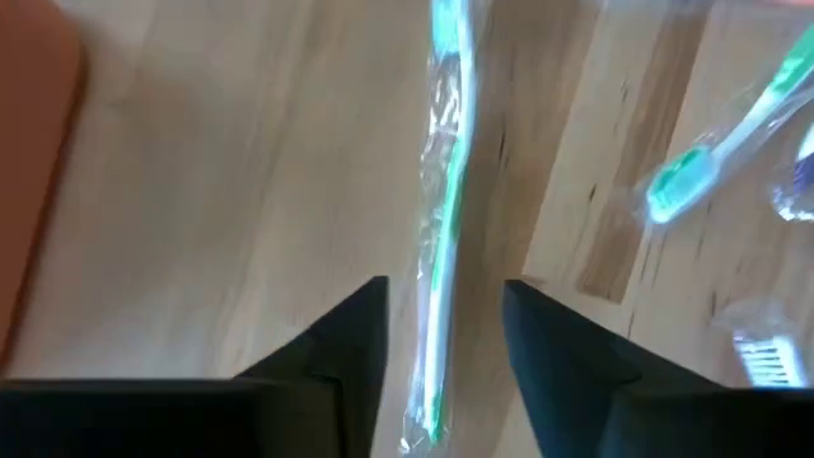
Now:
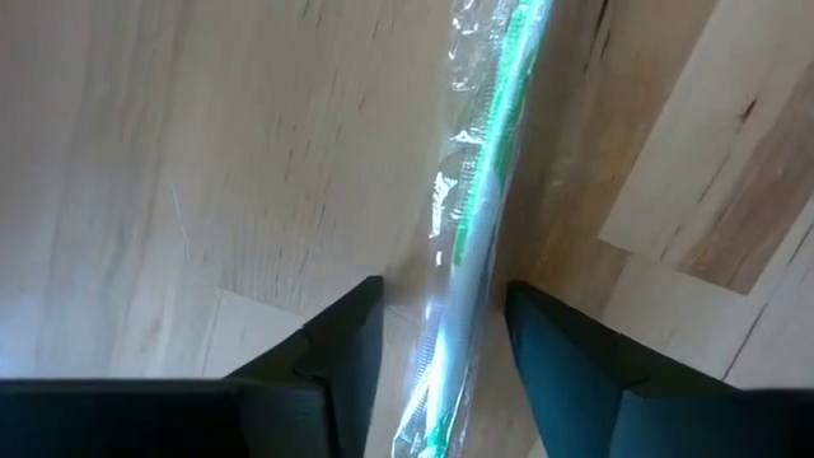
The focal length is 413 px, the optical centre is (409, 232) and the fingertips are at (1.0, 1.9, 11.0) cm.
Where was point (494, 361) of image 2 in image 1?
[465, 362]
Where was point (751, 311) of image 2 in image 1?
[625, 314]
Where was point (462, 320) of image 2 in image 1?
[441, 329]
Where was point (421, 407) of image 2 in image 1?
[421, 379]
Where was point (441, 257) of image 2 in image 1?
[425, 287]
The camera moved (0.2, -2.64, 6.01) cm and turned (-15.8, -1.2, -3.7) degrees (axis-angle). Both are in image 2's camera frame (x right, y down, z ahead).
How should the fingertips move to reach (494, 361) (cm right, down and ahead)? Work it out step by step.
Match in image 1: (465, 362)
Lens distortion: small
Without the rotation = (465, 362) rotated by (15.8, 1.2, 3.7) degrees = (466, 248)
Disparity in y = 248 - 361 = -113 px
Pixels from centre = 248 - 232 = 16 px
Depth = (focal length * move down - pixels from centre * move ahead) / disparity = (413 * (-2.64) - 16 * 6.01) / (-113) = (-1090.32 - 96.16) / (-113) = -1186.48 / (-113) = 10.5 cm
Right of the camera = (x - centre x) * depth / focal length = (494 - 409) * 10.5 / 413 = 2.2 cm
Down from the camera = (y - centre y) * depth / focal length = (361 - 232) * 10.5 / 413 = 3.3 cm
Offset = (right, down, depth) - fingertips = (2.2, 3.3, 10.5) - (1.0, 1.9, 11.0) = (1.2, 1.4, -0.5) cm
If I closed now, would that point be between the fingertips? maybe
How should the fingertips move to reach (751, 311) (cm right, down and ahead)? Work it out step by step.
Match in image 1: (625, 314)
Lens distortion: small
Without the rotation = (625, 314) rotated by (15.8, 1.2, 3.7) degrees = (630, 213)
Disparity in x = 630 - 751 = -121 px
Pixels from centre = 630 - 409 = 221 px
Depth = (focal length * move right - pixels from centre * move ahead) / disparity = (413 * 0.2 - 221 * 6.01) / (-121) = (82.6 - 1328.21) / (-121) = -1245.61 / (-121) = 10.3 cm
Right of the camera = (x - centre x) * depth / focal length = (751 - 409) * 10.3 / 413 = 8.5 cm
Down from the camera = (y - centre y) * depth / focal length = (311 - 232) * 10.3 / 413 = 2.0 cm
Offset = (right, down, depth) - fingertips = (8.5, 2.0, 10.3) - (1.0, 1.9, 11.0) = (7.5, 0.1, -0.7) cm
If I closed now, would that point be between the fingertips? no
